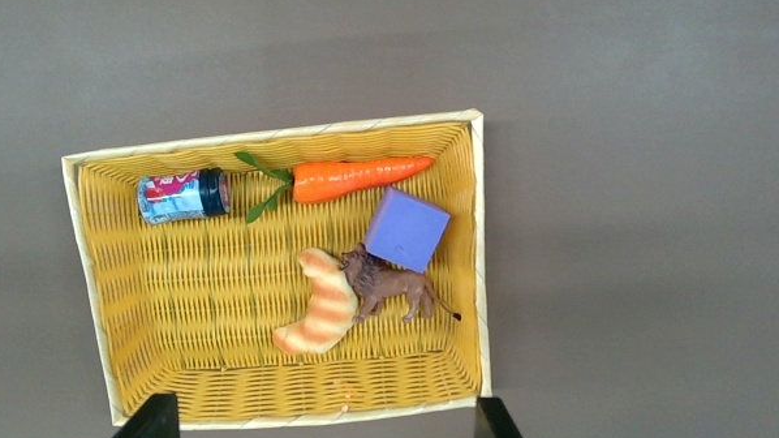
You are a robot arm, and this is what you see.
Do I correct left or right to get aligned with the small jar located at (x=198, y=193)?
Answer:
That's left.
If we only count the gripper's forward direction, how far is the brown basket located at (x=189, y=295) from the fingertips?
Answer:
38.0 cm from the fingertips.
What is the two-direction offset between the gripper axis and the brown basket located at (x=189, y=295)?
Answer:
It's 17.7 cm left and 6.1 cm down.
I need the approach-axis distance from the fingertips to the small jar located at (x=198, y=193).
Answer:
32.3 cm ahead.
